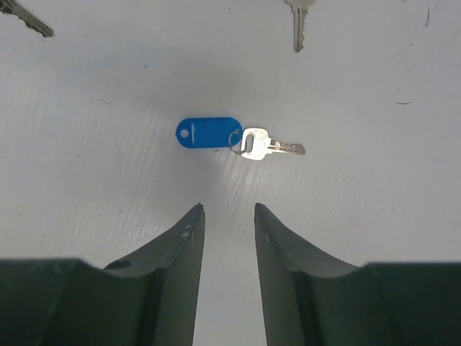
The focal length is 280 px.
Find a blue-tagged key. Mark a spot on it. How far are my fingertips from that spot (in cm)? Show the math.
Where the fingertips would meet: pixel (228, 210), depth: about 14.9 cm
Blue-tagged key: pixel (196, 132), depth: about 20.6 cm
Forward = object depth - fingertip depth = 20.6 - 14.9 = 5.7 cm
Right of the fingertips: about -2.4 cm
Down from the fingertips: about -5.0 cm
Straight-line distance = sqrt(forward^2 + right^2 + down^2) = sqrt(5.7^2 + (-2.4)^2 + (-5.0)^2) = 8.0 cm
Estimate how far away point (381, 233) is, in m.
0.249
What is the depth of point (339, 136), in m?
0.227
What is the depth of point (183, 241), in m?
0.094
